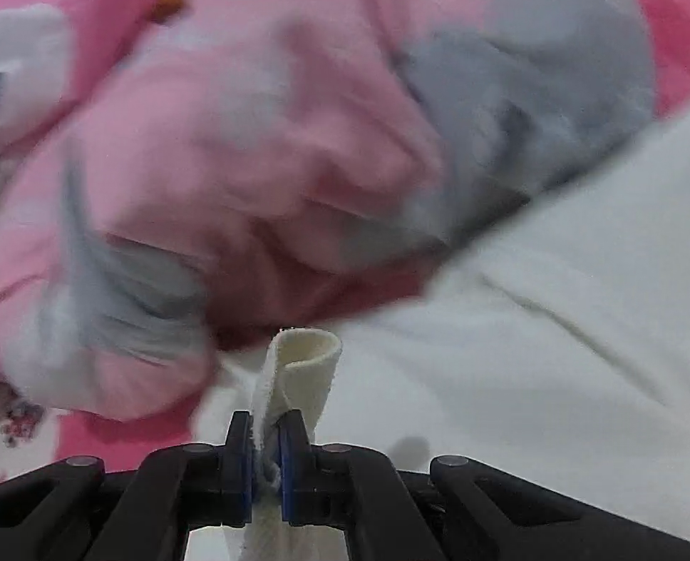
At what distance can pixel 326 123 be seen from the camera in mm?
219

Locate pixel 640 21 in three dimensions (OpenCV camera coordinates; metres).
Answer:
(0.214, -0.181, 0.303)

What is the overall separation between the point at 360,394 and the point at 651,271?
182 mm

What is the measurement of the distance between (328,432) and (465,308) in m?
0.10

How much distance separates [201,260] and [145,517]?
20.6 cm

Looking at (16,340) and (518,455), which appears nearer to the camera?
(518,455)

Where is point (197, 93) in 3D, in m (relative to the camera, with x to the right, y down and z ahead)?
(-0.058, -0.076, 0.200)

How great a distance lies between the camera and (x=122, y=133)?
0.660ft

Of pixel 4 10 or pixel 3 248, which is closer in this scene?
pixel 3 248

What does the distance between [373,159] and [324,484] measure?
0.573 ft

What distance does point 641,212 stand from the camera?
0.919 ft

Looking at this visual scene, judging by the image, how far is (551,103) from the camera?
0.26 metres

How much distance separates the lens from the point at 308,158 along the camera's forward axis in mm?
217

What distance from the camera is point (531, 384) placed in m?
0.26

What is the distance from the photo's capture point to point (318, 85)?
0.710 feet

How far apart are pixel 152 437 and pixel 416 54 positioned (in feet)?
0.99

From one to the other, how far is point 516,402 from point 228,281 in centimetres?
17.5

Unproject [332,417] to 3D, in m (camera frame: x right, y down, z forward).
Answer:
(-0.006, 0.079, 0.302)

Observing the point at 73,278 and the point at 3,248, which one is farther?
the point at 3,248

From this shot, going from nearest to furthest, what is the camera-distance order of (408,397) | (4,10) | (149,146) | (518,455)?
(149,146) → (518,455) → (408,397) → (4,10)

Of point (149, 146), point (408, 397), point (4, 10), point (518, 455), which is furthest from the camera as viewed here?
point (4, 10)

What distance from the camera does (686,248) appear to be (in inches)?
10.17

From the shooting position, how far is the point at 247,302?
328mm
